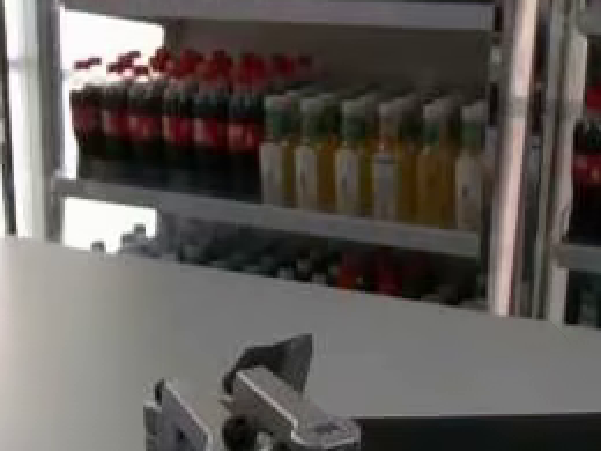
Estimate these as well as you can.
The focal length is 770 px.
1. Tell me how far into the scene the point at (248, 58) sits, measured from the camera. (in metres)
That's 1.522 m.
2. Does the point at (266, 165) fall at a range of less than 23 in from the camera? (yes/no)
no
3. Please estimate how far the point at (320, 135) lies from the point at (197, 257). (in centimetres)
About 39.1 cm apart.
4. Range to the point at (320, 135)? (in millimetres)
The point at (320, 135) sits about 1326 mm away.
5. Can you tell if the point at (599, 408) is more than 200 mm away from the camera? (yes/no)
yes
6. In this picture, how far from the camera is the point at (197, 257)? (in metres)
About 1.559 m.
